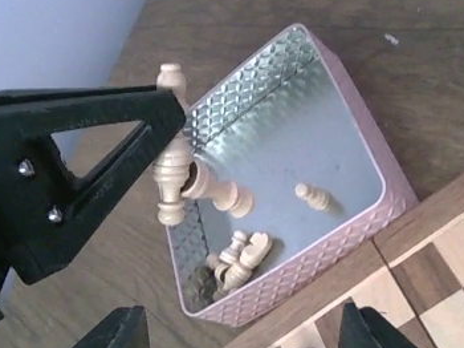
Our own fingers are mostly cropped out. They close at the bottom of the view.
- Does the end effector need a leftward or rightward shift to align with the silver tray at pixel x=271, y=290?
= right
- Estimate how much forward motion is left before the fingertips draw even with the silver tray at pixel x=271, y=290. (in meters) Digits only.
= 0.205
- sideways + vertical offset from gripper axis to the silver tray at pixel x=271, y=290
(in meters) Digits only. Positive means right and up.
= 0.020, -0.162
